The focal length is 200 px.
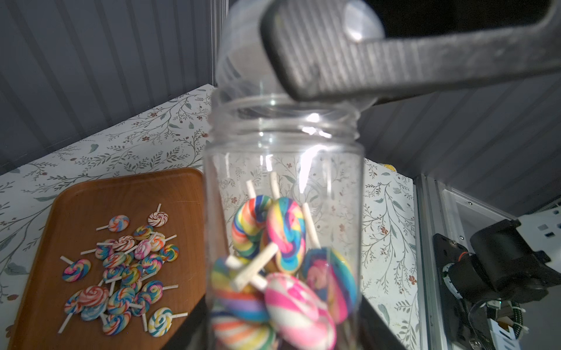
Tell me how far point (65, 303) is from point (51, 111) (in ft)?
1.044

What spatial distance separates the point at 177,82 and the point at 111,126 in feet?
0.691

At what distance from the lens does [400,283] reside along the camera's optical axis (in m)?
0.352

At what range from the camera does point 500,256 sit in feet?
0.919

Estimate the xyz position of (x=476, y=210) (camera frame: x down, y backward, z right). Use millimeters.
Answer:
(91, -530, 531)

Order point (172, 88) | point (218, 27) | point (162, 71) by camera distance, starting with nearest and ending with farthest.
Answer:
point (162, 71) < point (172, 88) < point (218, 27)

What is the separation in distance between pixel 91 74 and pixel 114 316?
41.0 centimetres

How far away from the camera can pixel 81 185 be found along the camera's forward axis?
32.8 cm

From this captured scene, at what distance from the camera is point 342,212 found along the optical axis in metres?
0.062

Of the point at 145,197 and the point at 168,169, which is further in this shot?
the point at 168,169

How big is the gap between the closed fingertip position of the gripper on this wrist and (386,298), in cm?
32.6

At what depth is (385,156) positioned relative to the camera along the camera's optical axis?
0.599 meters

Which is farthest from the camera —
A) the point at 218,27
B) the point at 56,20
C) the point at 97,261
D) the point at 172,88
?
the point at 218,27

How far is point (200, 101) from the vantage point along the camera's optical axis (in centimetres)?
58.7

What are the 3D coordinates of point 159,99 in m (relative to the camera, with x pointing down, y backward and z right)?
(-0.192, -0.539, -0.330)

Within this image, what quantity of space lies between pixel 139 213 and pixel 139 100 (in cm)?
30.9

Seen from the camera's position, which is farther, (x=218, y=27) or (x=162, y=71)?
(x=218, y=27)

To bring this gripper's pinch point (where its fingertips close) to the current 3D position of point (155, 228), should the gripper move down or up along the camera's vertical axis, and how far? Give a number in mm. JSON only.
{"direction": "down", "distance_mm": 31}

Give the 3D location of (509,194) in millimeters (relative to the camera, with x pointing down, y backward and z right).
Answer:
(52, -528, 615)

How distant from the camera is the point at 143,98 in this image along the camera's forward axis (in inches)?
19.48

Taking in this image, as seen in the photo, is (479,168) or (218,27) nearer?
(479,168)

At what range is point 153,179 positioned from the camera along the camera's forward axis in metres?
0.374

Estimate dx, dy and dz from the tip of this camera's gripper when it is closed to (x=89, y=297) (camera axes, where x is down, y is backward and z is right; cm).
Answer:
(8.8, -14.1, -23.0)

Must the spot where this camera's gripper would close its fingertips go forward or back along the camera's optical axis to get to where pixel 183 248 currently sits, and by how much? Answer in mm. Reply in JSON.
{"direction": "forward", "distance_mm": 211}

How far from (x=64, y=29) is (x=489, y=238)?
0.747 meters

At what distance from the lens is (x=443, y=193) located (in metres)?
0.552

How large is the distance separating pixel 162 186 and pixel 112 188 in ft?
0.255
